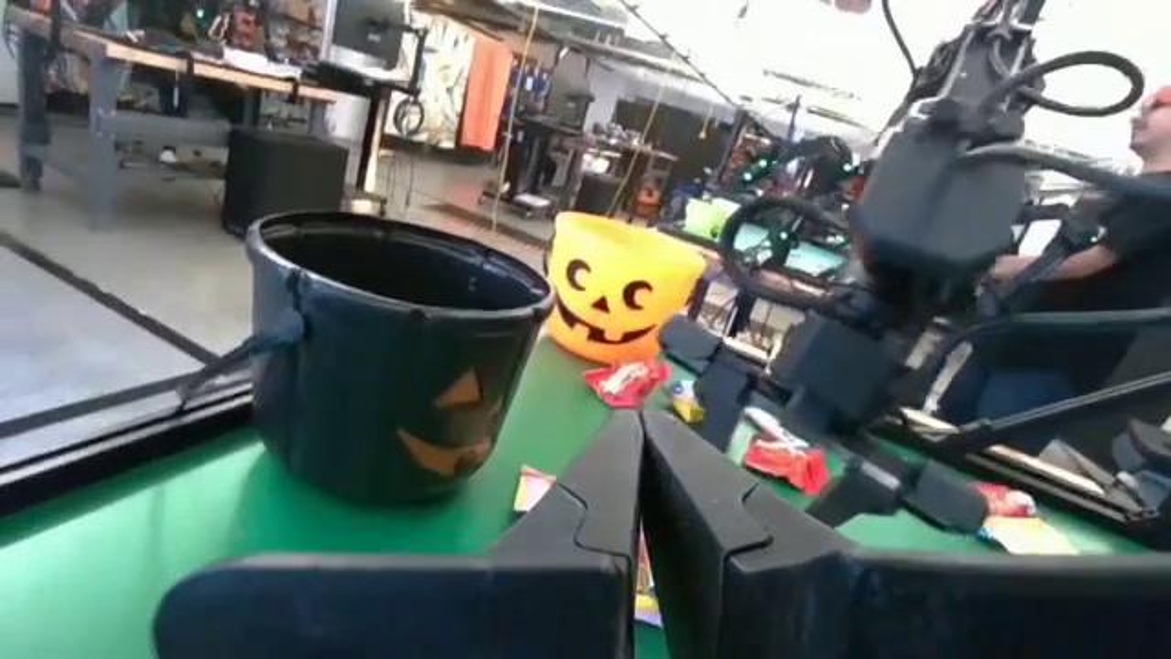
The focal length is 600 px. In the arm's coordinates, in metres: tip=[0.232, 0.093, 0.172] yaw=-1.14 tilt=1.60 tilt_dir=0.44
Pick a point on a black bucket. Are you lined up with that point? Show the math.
Black bucket: pixel (396, 348)
Spot straight below the gripper: below the image
Gap right in the image: about -0.086 m
Gap up in the image: about 0.166 m
Image right, in the arm's axes = (cos(yaw), sin(yaw)) = (cos(-1.14), sin(-1.14)) = (0.418, -0.909)
Image up, in the arm's axes = (-sin(yaw), cos(yaw)) = (0.909, 0.418)
Move = gap right * image right + gap up * image up = -0.086 * (0.418, -0.909) + 0.166 * (0.909, 0.418) = (0.115, 0.148) m
Target = tip + move = (0.232, 0.093) + (0.115, 0.148) = (0.347, 0.241) m
Length of the move = sqrt(0.115^2 + 0.148^2) = 0.187 m
Lined up (within 0.02 m)? 0.187 >= 0.02, so no
